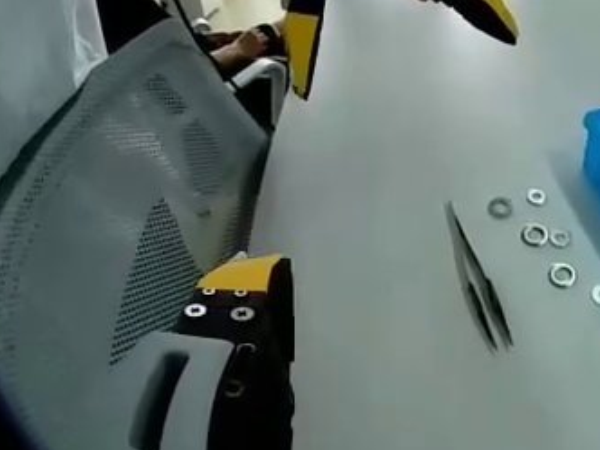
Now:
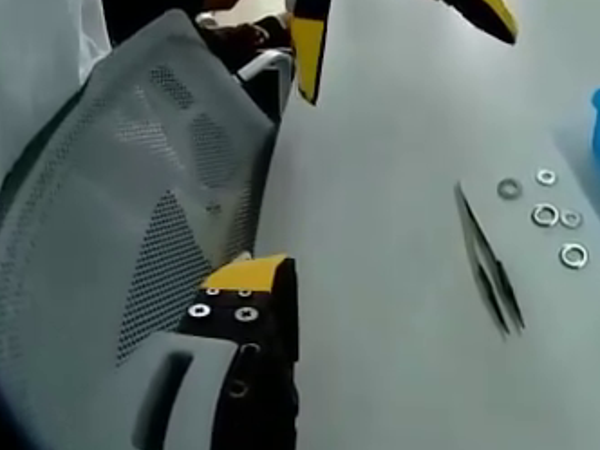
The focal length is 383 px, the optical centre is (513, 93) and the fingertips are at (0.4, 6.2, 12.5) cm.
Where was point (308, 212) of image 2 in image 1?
[300, 225]
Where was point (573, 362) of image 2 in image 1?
[561, 378]
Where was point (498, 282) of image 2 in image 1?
[487, 300]
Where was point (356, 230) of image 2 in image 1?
[349, 243]
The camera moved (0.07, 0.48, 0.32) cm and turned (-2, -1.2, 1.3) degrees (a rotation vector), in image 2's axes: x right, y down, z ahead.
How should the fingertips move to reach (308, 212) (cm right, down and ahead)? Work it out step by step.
Match in image 1: (300, 225)
Lens distortion: too large to triangulate
Estimated depth ≈ 24.7 cm
Right of the camera ≈ -15.3 cm
Down from the camera ≈ 8.8 cm
From the fingertips = (right, down, depth) − fingertips = (-15.3, 8.8, 24.7) − (0.4, 6.2, 12.5) = (-15.7, 2.6, 12.2) cm
If I closed now, would that point be between the fingertips? no
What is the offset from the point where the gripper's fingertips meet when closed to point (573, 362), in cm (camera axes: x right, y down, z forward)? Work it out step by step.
Match in image 1: (561, 378)
Lens distortion: too large to triangulate
Estimated depth ≈ 17.2 cm
Right of the camera ≈ 3.3 cm
Down from the camera ≈ 14.8 cm
From the fingertips = (right, down, depth) − fingertips = (3.3, 14.8, 17.2) − (0.4, 6.2, 12.5) = (2.9, 8.6, 4.7) cm
If I closed now, would that point be between the fingertips? no
